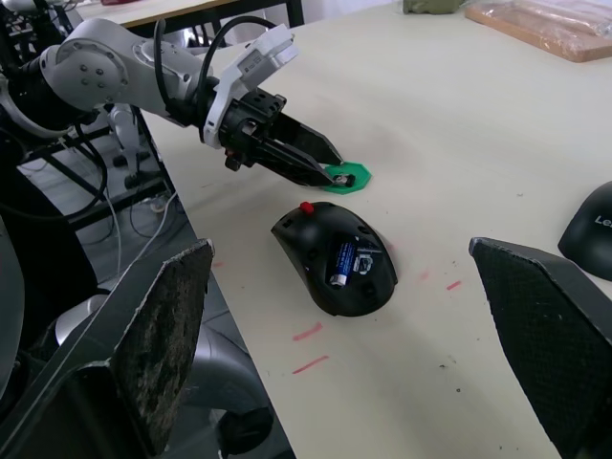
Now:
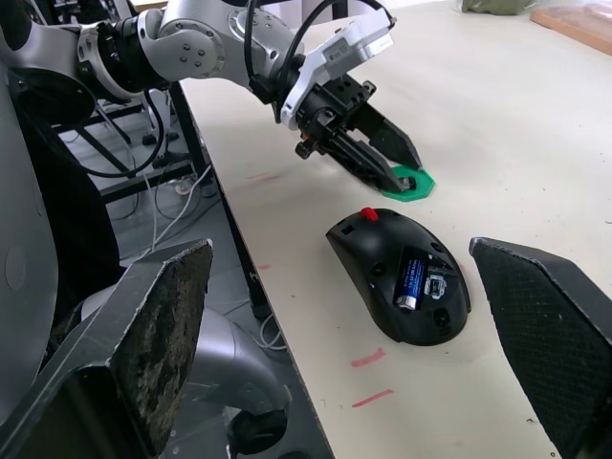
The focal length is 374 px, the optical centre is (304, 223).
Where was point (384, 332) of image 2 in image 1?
[322, 308]
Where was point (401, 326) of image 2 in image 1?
[335, 301]
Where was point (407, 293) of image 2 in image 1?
[339, 272]
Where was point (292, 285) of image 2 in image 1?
[242, 277]
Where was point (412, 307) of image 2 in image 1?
[343, 283]
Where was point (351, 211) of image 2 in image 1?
[293, 207]
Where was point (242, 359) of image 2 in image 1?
[219, 360]
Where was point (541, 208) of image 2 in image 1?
[463, 188]
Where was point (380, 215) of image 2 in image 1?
[315, 207]
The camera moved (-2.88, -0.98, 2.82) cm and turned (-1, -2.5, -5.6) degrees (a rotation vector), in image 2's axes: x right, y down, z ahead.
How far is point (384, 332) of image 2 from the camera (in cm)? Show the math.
Same point in image 1: (322, 308)
Lens distortion: small
Corrected for the turn = (322, 308) rotated by (1, 2.5, 5.6) degrees = (330, 304)
Disparity in x = 330 - 384 = -54 px
Pixels from centre = 330 - 304 = 26 px
Depth = (focal length * move right - pixels from centre * move ahead) / disparity = (374 * (-2.88) - 26 * 2.82) / (-54) = (-1077.12 - 73.32) / (-54) = -1150.44 / (-54) = 21.3 cm
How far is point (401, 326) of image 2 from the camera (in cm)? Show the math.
Same point in image 1: (335, 301)
Lens distortion: small
Corrected for the turn = (335, 301) rotated by (1, 2.5, 5.6) degrees = (344, 298)
Disparity in x = 344 - 401 = -57 px
Pixels from centre = 344 - 304 = 40 px
Depth = (focal length * move right - pixels from centre * move ahead) / disparity = (374 * (-2.88) - 40 * 2.82) / (-57) = (-1077.12 - 112.8) / (-57) = -1189.92 / (-57) = 20.9 cm
